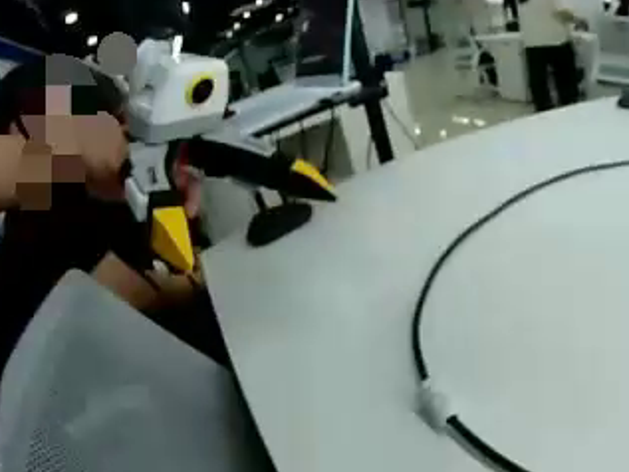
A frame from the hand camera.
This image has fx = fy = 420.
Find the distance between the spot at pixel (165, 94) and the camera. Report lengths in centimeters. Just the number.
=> 27.4
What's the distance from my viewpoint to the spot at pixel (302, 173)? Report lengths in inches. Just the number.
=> 14.3
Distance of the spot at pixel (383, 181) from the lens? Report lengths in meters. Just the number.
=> 0.643
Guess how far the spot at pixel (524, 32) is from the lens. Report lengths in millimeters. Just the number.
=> 2942
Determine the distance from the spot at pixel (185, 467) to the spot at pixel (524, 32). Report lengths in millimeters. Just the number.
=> 3726
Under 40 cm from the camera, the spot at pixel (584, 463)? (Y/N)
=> Y
